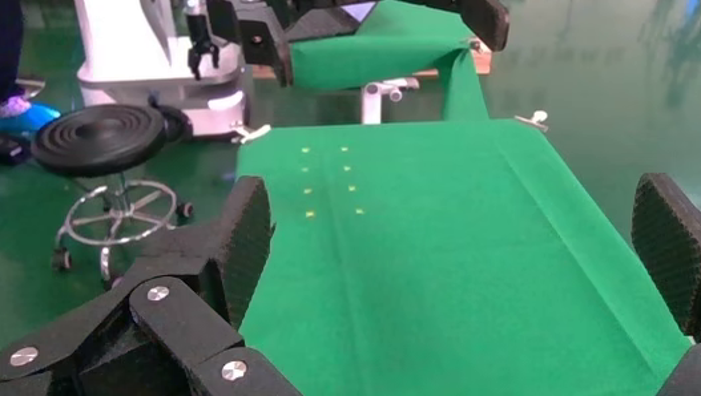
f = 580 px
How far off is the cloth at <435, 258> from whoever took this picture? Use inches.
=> 32in.
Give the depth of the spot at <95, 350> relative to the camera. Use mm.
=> 101mm.
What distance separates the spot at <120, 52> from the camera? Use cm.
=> 215cm.
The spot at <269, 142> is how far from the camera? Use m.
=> 1.11m.
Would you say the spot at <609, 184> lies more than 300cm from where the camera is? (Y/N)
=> N.
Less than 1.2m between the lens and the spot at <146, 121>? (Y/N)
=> N.
